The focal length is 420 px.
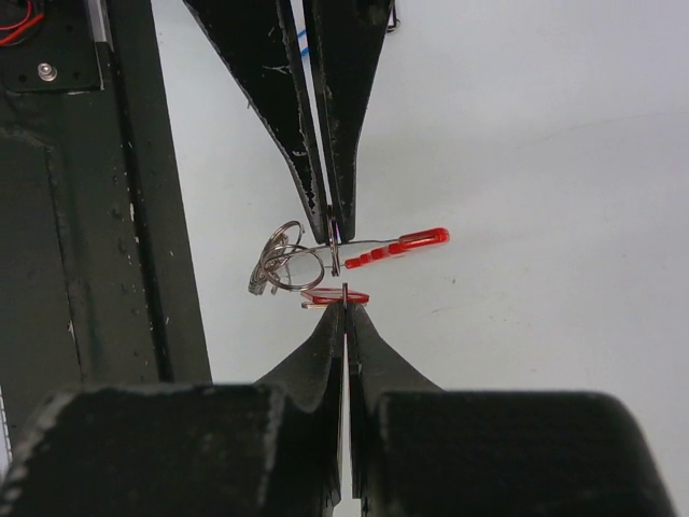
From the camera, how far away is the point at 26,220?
34.4 cm

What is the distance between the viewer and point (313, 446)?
5.2 cm

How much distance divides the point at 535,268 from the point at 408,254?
147 millimetres

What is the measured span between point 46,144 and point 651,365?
65.9cm

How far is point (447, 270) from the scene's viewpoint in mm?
430

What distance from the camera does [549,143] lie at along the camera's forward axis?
0.463m

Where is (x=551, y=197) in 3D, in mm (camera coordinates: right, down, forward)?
(223, -70, 461)

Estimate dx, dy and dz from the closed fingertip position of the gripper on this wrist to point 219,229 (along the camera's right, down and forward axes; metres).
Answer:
(-0.117, -0.045, 0.233)

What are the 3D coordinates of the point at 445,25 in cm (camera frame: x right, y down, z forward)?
(10.1, -24.7, 43.8)

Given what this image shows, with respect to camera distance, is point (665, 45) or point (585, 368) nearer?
point (585, 368)

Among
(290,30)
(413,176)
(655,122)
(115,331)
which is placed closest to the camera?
(290,30)

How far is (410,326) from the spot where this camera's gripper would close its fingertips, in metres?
0.282

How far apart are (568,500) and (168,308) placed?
390mm

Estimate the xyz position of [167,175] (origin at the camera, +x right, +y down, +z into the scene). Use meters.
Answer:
(-0.164, -0.078, 0.378)

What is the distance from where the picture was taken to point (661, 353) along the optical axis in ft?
1.604

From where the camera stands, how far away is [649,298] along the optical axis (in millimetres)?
488

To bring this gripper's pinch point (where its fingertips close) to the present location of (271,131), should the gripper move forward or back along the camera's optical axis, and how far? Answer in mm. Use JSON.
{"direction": "back", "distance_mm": 41}

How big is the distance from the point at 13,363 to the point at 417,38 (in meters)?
0.474

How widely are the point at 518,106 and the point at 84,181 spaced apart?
17.06 inches

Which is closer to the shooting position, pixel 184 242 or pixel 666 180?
pixel 184 242

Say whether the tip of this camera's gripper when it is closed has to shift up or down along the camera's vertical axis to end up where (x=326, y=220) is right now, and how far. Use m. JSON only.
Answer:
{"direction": "up", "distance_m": 0.030}

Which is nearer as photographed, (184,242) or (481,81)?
(184,242)

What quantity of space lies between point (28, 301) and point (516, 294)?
17.90 inches

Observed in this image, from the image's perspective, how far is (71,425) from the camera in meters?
0.033

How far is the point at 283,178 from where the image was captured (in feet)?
1.300

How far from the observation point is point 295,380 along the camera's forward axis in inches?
3.16

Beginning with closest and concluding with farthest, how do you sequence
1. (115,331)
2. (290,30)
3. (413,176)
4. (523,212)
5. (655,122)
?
(290,30), (115,331), (413,176), (523,212), (655,122)
